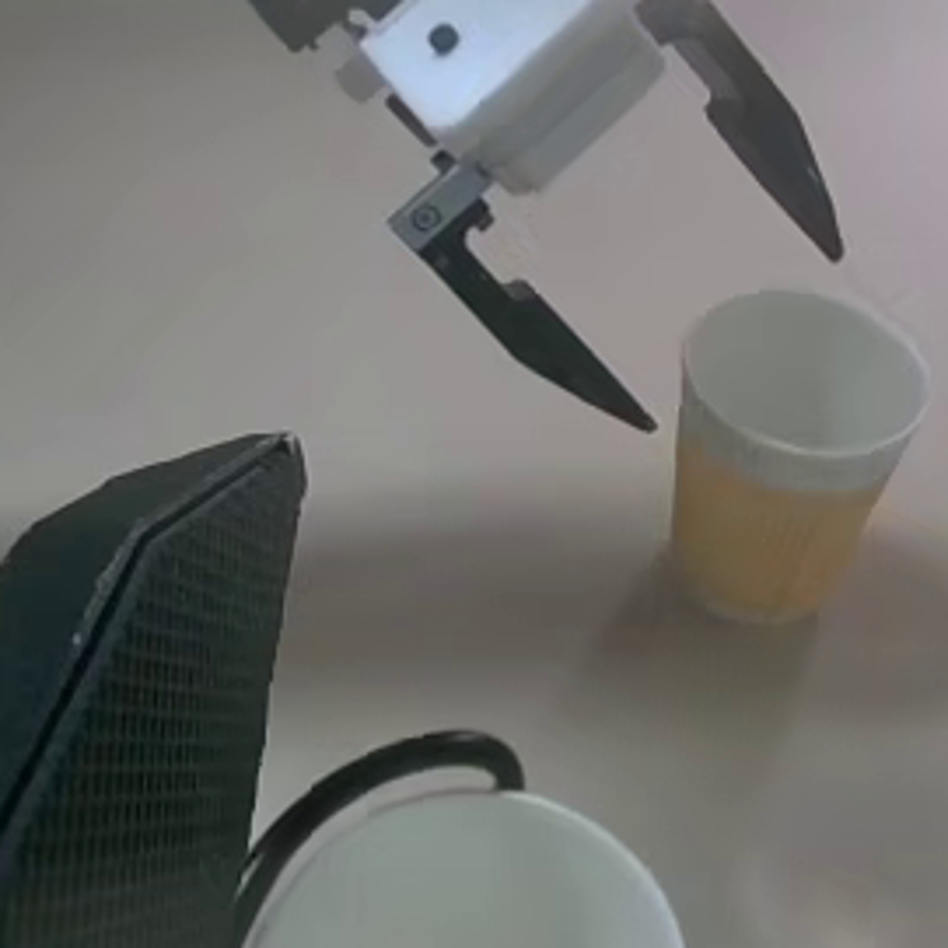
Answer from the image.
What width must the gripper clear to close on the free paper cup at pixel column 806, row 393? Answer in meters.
Probably around 0.061 meters.
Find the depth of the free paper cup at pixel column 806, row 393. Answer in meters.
About 0.402 meters.
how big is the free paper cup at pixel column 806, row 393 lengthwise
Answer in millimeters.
Maybe 102 millimeters.
